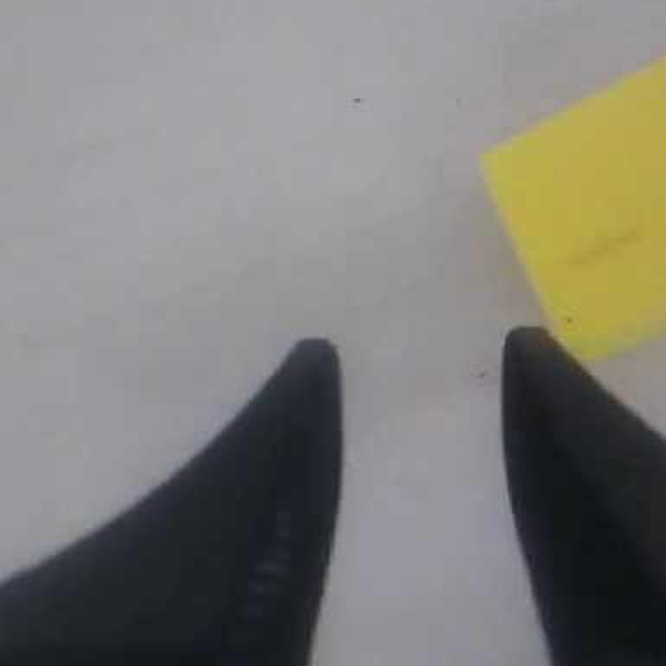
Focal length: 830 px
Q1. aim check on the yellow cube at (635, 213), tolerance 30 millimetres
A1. No.

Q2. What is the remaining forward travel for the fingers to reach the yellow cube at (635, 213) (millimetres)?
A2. About 107 millimetres.

